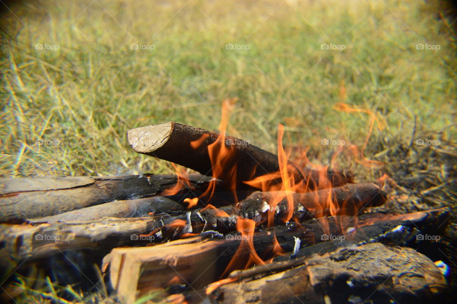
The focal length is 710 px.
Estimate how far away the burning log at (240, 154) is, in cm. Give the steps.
Opposite edges: (127, 132), (352, 181)
Actual size: about 36.8 cm
Size in pixels = sqrt((352 - 127)^2 + (181 - 132)^2) = 230 px
Distance from the camera = focal length * actual size / size in pixels = 710 * 36.8 / 230 = 113.6 cm
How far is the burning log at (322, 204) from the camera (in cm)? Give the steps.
Opposite edges: (242, 201), (381, 189)
Actual size: about 23.6 cm
Size in pixels = sqrt((381 - 242)^2 + (201 - 189)^2) = 140 px
Distance from the camera = focal length * actual size / size in pixels = 710 * 23.6 / 140 = 119.7 cm
